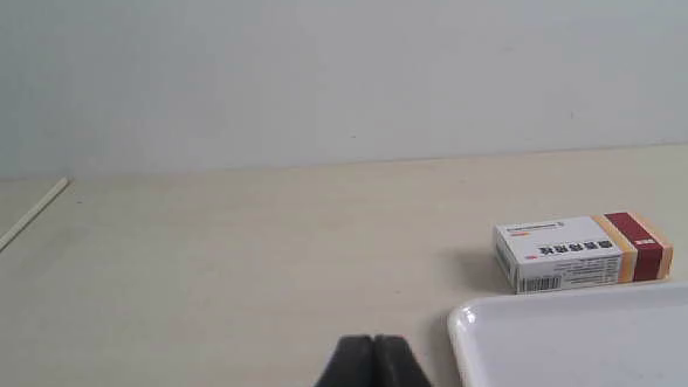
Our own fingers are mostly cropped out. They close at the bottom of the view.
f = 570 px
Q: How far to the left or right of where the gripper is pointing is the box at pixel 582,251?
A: To line the gripper up with the box at pixel 582,251, it needs to move 15.8 cm to the right.
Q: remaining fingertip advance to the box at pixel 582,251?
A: To be level with the box at pixel 582,251, the gripper must still advance 30.3 cm.
